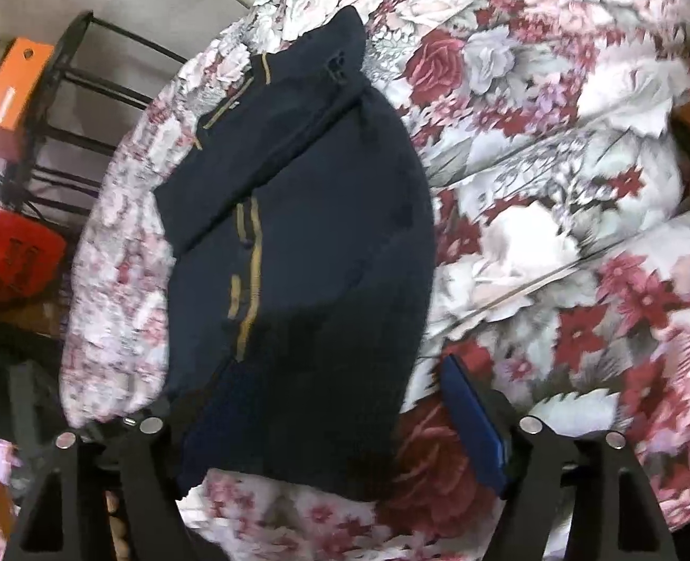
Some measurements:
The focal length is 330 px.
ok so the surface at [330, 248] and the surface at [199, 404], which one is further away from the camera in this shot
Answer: The surface at [330, 248].
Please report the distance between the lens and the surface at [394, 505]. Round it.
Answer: 10 centimetres.
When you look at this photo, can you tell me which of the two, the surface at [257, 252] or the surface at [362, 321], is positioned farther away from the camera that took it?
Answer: The surface at [257, 252].
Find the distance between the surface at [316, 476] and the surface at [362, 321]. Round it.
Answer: 7 centimetres.
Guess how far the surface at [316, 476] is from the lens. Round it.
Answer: 12 centimetres.
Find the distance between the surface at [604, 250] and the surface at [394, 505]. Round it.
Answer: 14 centimetres.
